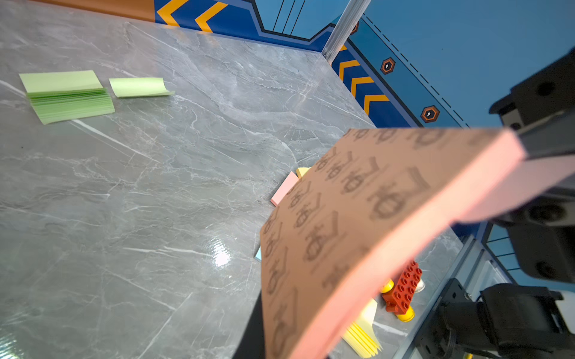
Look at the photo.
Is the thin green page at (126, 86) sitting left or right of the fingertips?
left

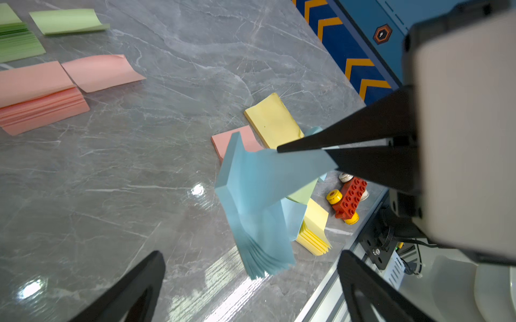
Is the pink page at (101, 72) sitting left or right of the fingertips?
left

